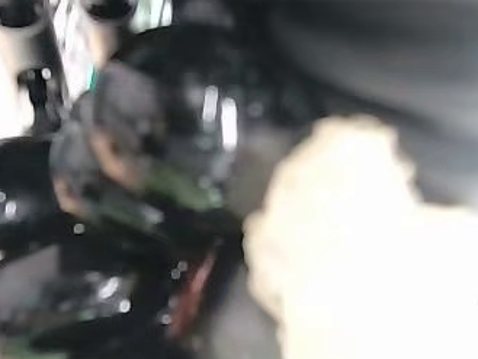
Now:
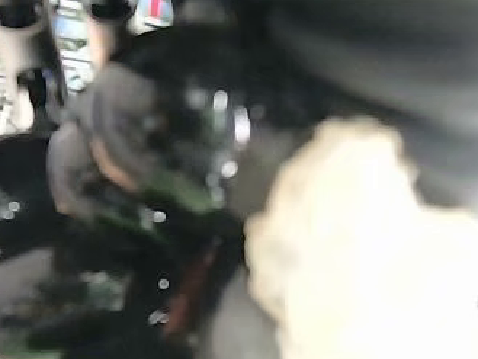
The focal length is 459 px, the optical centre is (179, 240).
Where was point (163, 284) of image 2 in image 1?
moved
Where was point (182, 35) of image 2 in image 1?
on the gripper
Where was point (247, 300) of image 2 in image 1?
moved
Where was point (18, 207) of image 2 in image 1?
moved
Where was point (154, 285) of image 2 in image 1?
moved
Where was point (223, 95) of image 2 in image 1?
moved
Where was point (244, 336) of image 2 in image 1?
moved
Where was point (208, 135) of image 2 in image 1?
moved
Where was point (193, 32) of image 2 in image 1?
on the gripper
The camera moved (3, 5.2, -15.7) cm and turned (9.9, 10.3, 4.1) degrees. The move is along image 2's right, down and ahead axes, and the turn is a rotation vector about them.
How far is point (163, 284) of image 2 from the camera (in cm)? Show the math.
In image 1: it moved, so can't triangulate
Depth by eye ≈ 7.9 cm
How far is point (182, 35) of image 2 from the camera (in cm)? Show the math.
In image 1: it moves with the camera, so can't triangulate
Depth by eye ≈ 6.1 cm
